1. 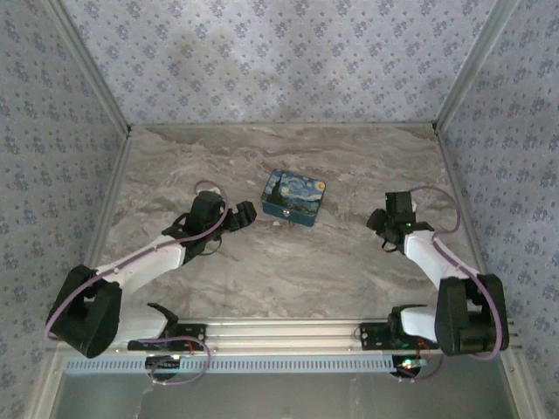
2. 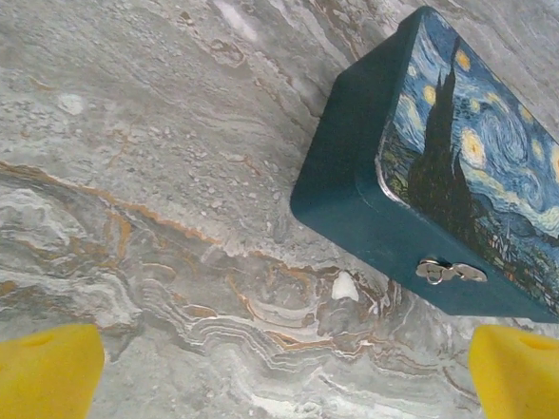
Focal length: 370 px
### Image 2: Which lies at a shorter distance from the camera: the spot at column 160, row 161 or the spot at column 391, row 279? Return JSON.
{"result": "spot at column 160, row 161"}

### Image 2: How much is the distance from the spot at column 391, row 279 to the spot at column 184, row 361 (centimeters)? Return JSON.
{"result_cm": 14.8}

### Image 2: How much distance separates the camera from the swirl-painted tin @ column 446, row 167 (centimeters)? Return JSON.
{"result_cm": 18.7}

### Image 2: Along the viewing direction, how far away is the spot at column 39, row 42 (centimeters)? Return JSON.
{"result_cm": 16.9}

